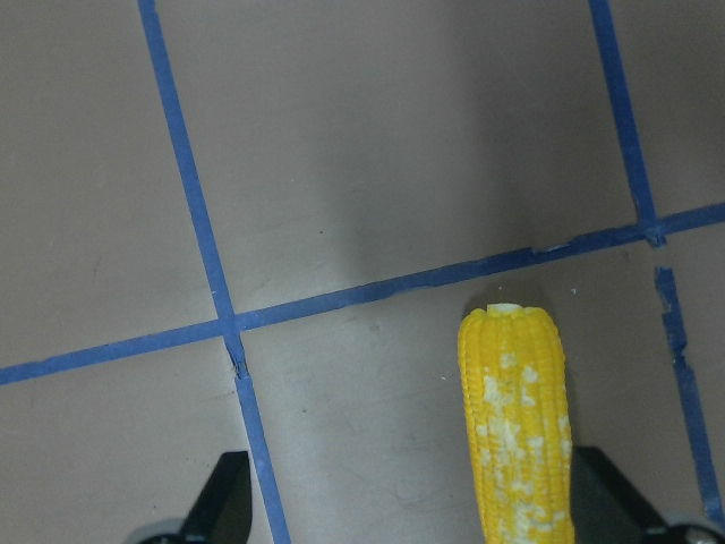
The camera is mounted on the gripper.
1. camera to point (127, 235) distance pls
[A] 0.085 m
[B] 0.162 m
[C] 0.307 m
C
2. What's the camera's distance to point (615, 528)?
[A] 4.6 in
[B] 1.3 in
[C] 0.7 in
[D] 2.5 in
A
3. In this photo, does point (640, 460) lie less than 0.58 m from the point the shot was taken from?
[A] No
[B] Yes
B
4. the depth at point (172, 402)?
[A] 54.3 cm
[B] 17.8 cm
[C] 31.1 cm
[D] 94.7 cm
C
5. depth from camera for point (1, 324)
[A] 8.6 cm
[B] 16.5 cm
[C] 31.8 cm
C
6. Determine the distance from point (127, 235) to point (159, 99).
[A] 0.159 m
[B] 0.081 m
B
